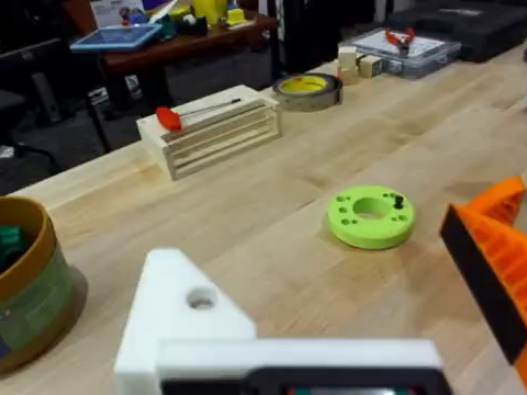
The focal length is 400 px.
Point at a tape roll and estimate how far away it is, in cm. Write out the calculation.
Position in the image: (307, 92)
Opposite edges: (275, 95), (342, 88)
Apparent size = sqrt((342 - 275)**2 + (95 - 88)**2) = 67 px
Real size ~ 11.0 cm
Depth = focal length * real size / apparent size = 400 * 11.0 / 67 = 65.7 cm
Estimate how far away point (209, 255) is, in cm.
42.1
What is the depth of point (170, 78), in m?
3.350
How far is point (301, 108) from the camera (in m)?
0.660
